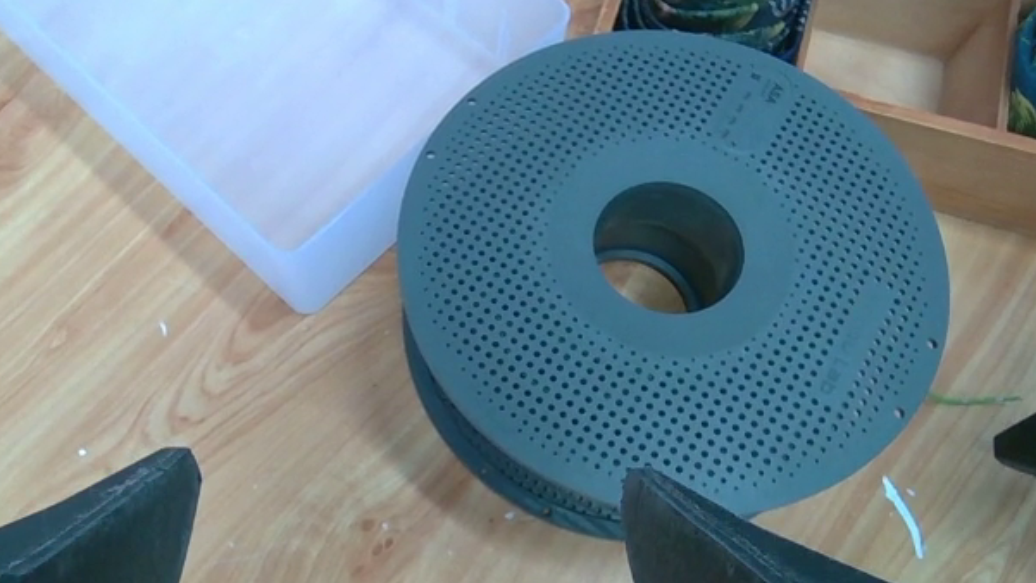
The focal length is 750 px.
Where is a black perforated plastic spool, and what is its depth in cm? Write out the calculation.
Position in the image: (750, 394)
Edge pixels: (405, 316), (939, 234)
Size in pixels = √((939 − 405)² + (316 − 234)²) = 540 px
Actual size ≈ 19.8 cm
Distance from the camera = focal length × actual size / size in pixels = 750 × 19.8 / 540 = 27.5 cm
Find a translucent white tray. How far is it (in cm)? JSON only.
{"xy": [273, 75], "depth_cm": 38.1}
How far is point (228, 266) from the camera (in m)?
0.347
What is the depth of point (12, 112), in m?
0.378
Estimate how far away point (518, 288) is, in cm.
26.9
